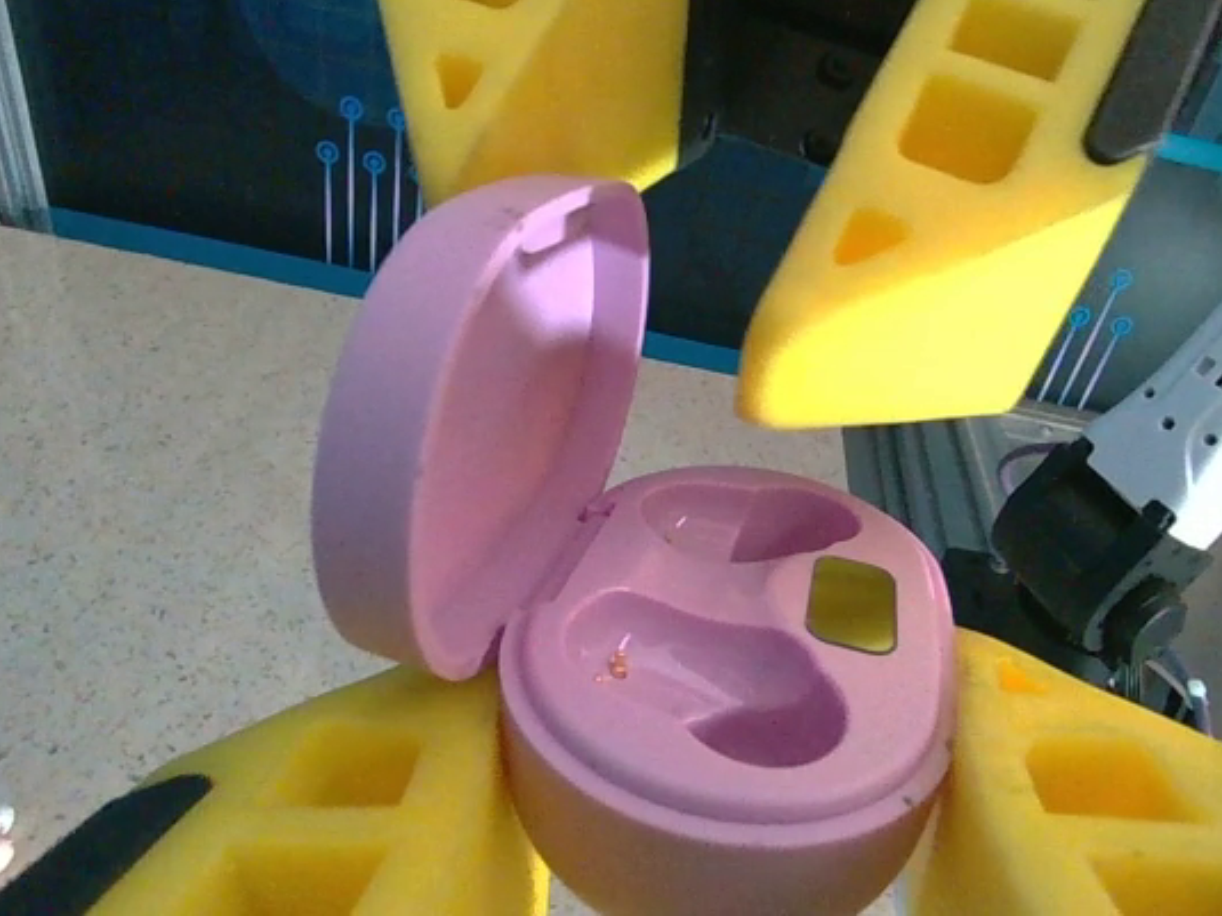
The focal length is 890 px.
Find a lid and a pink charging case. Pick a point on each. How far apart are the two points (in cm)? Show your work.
Lid: at (489, 362), depth ≈ 7.1 cm
Pink charging case: at (718, 643), depth ≈ 7.3 cm
Offset in the image plane ≈ 2.9 cm
Depth offset = 7.3 - 7.1 = 0.2 cm
Distance = √(offset in the image plane² + depth offset²) = √(2.9² + 0.2²) = 2.9 cm
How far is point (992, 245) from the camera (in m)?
0.07
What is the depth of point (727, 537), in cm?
9.1
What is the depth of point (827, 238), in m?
0.08
